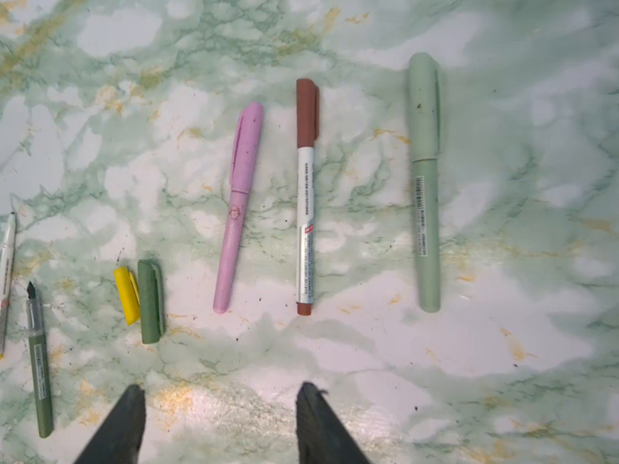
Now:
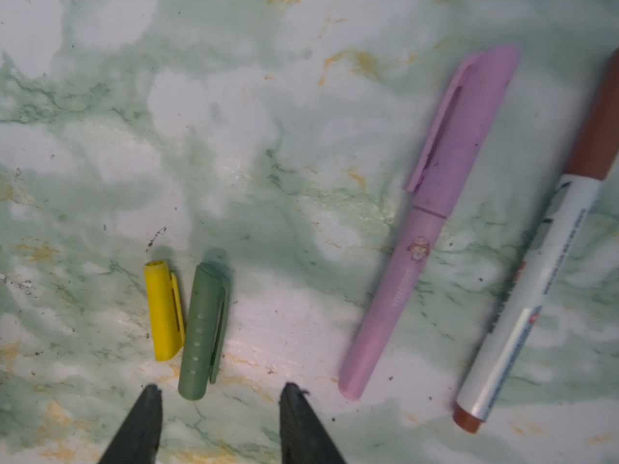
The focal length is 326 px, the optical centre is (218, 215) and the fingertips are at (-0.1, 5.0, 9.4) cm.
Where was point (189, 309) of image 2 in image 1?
[138, 288]
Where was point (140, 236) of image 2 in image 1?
[112, 257]
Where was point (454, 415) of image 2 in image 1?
[298, 310]
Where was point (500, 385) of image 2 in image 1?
[310, 278]
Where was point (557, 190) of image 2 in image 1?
[299, 158]
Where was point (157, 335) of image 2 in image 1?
[125, 309]
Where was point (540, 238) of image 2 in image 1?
[298, 185]
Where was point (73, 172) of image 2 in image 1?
[76, 233]
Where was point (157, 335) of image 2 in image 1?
[125, 308]
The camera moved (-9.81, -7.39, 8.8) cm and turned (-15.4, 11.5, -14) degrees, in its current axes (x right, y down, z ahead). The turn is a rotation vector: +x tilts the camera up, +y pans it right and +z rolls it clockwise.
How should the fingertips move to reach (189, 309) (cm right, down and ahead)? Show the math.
In image 1: (138, 288)
Lens distortion: small
With the camera's turn undone = (138, 288) rotated by (15.4, -11.5, 14) degrees = (60, 171)
Parallax in y = 171 - 309 = -138 px
Pixels from centre = 171 - 215 = -44 px
Depth = (focal length * move down - pixels from centre * move ahead) / parallax = (326 * (-7.39) - (-44) * 8.8) / (-138) = (-2409.14 - (-387.2)) / (-138) = -2021.94 / (-138) = 14.7 cm
Right of the camera ~ -1.3 cm
Down from the camera ~ 4.0 cm
From the fingertips = (right, down, depth) - fingertips = (-1.3, 4.0, 14.7) - (-0.1, 5.0, 9.4) = (-1.2, -1.0, 5.3) cm
If I closed now, would that point be between the fingertips? no
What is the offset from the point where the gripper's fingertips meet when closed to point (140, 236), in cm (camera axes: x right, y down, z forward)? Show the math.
In image 1: (112, 257)
Lens distortion: small
With the camera's turn undone = (112, 257) rotated by (15.4, -11.5, 14) degrees = (35, 131)
Parallax in x = 35 - 140 = -105 px
Pixels from centre = 35 - 218 = -183 px
Depth = (focal length * move right - pixels from centre * move ahead) / parallax = (326 * (-9.81) - (-183) * 8.8) / (-105) = (-3198.06 - (-1610.4)) / (-105) = -1587.66 / (-105) = 15.1 cm
Right of the camera = (x - centre x) * depth / focal length = (140 - 218) * 15.1 / 326 = -3.6 cm
Down from the camera = (y - centre y) * depth / focal length = (236 - 215) * 15.1 / 326 = 1.0 cm
From the fingertips = (right, down, depth) - fingertips = (-3.6, 1.0, 15.1) - (-0.1, 5.0, 9.4) = (-3.5, -4.0, 5.7) cm
If I closed now, would that point be between the fingertips? no
